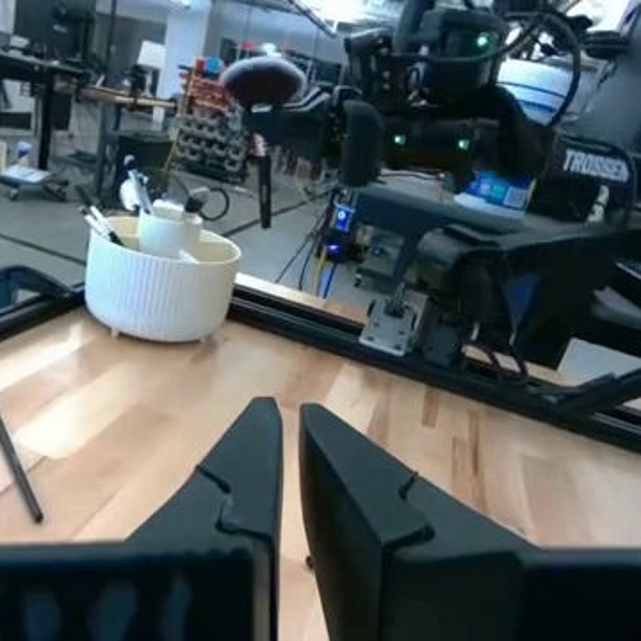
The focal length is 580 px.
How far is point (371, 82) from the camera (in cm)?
48.5
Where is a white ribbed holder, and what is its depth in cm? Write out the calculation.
Position in the image: (157, 296)
Opposite edges: (85, 268), (230, 295)
Span in the image = sqrt((230 - 85)**2 + (295 - 268)**2) = 147 px
Real span ~ 14.2 cm
Distance from the camera = focal length * real span / span in the image = 580 * 14.2 / 147 = 56.0 cm
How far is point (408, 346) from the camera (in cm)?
62.9
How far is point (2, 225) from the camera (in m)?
3.549
